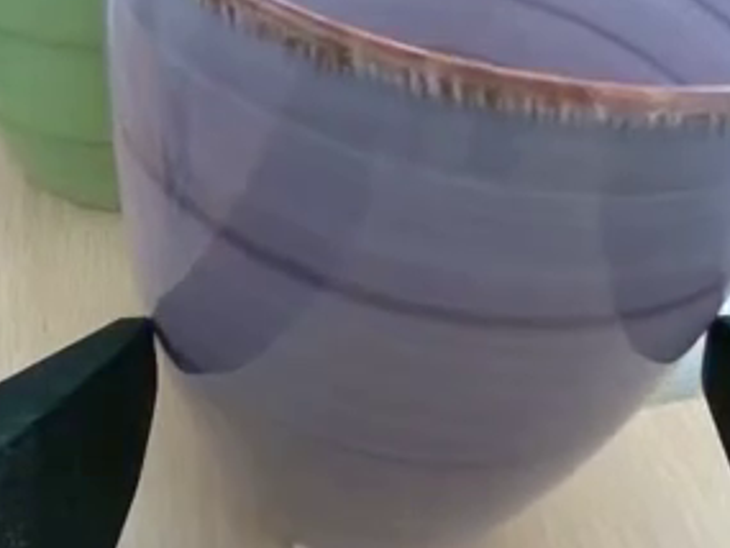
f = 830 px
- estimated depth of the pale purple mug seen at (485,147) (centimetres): 7
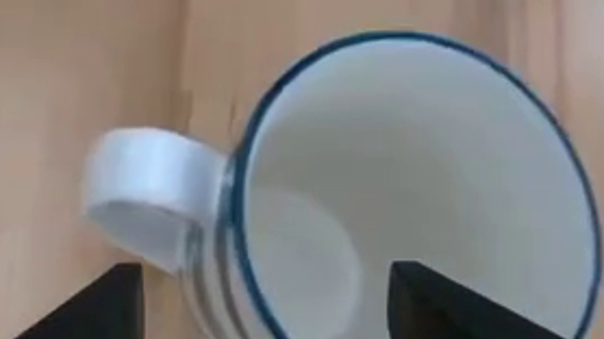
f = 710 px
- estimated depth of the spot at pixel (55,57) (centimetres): 24
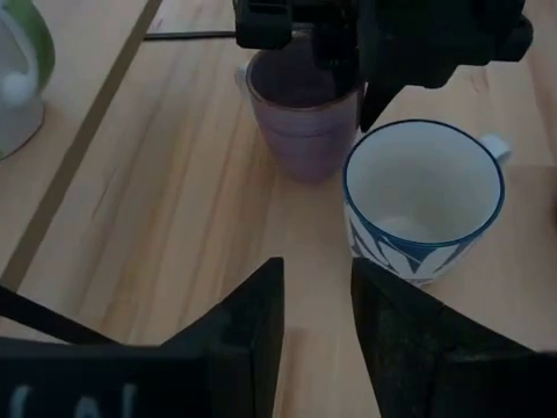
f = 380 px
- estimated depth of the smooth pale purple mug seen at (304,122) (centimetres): 25
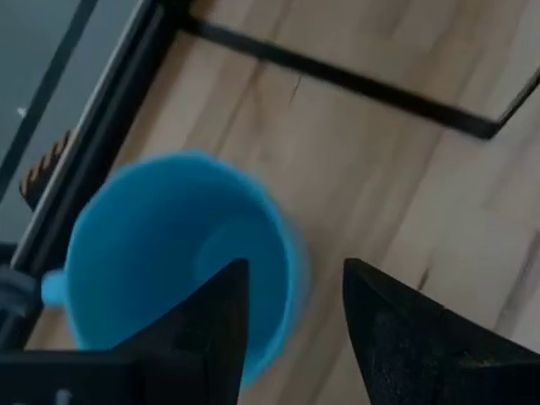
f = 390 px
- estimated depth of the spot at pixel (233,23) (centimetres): 24
